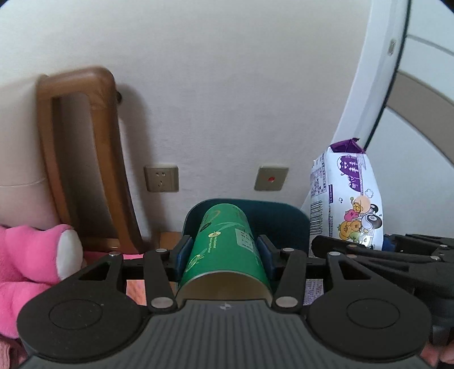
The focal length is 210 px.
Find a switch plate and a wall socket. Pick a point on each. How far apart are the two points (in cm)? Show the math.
Switch plate: pixel (270, 177), depth: about 53.9 cm
Wall socket: pixel (159, 180), depth: about 48.5 cm
Difference across the image: about 27.1 cm
Depth difference = 53.9 - 48.5 = 5.4 cm
Total distance = sqrt(difference across the image^2 + depth difference^2) = sqrt(27.1^2 + 5.4^2) = 27.6 cm
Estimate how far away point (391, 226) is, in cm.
35.4
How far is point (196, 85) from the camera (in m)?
0.335
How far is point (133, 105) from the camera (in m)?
0.335
